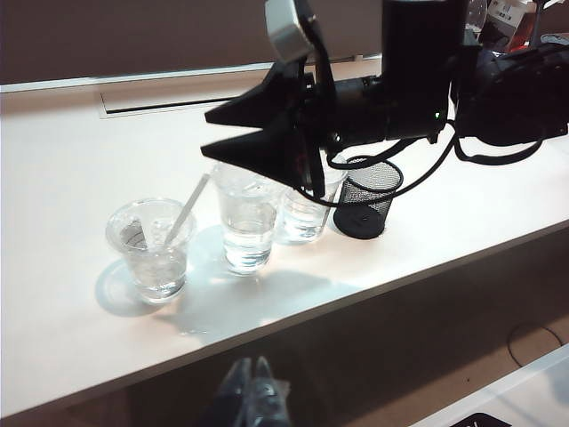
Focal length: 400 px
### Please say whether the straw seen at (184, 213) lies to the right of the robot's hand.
No.

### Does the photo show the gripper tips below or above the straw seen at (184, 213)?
Below.

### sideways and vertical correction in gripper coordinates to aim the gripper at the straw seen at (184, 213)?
Left 115 mm, down 139 mm.

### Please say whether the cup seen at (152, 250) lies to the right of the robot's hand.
No.

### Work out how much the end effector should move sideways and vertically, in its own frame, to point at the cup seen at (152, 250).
Left 142 mm, down 162 mm.

